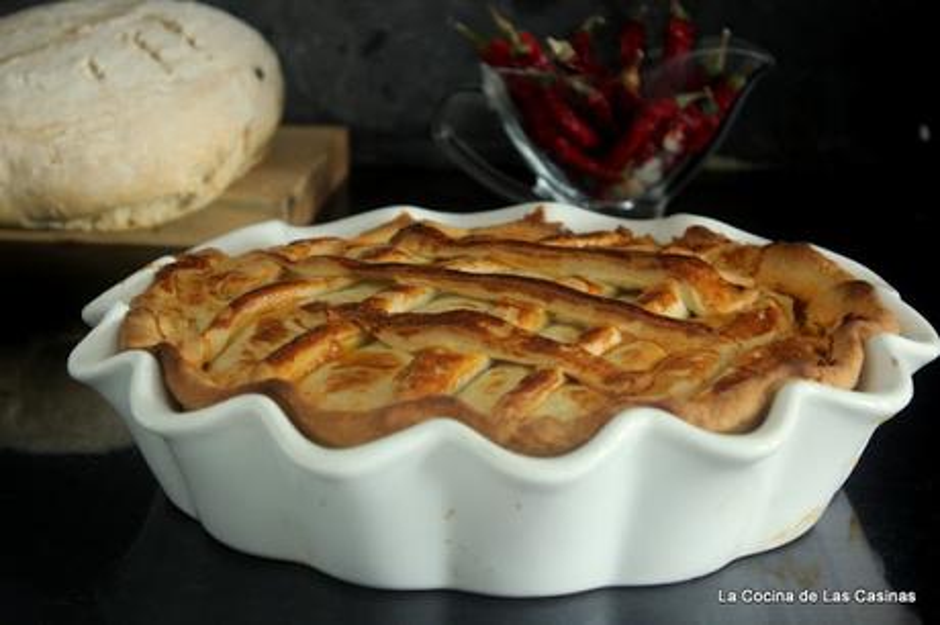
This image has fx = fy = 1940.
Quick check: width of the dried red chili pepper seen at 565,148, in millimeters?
12 millimeters

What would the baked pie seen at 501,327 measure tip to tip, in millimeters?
276 millimeters

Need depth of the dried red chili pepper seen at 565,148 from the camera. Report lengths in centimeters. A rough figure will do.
93 centimeters

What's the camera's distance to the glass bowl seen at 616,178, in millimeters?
930 millimeters

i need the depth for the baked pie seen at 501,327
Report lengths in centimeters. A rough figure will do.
68 centimeters

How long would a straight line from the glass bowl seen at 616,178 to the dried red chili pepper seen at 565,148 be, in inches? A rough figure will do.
1 inch

